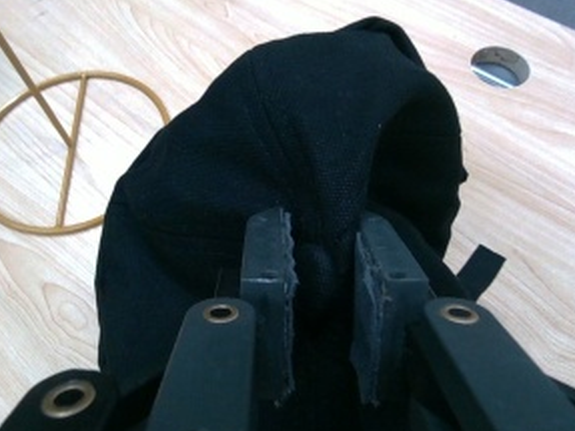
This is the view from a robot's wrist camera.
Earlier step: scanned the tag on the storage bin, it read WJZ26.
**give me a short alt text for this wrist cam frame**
A robot gripper reaches over a black fabric cap on a light wood-grain table.

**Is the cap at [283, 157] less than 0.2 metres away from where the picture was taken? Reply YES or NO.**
YES

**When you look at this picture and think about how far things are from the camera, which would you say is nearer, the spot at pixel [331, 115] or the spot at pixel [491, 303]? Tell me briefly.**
I'd say the spot at pixel [331, 115].

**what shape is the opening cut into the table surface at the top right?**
round hole

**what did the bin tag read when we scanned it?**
WJZ26

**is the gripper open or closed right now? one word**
Open

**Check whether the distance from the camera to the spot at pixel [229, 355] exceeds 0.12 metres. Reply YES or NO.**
NO

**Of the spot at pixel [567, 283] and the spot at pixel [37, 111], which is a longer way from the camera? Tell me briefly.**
The spot at pixel [37, 111] is the more distant one.

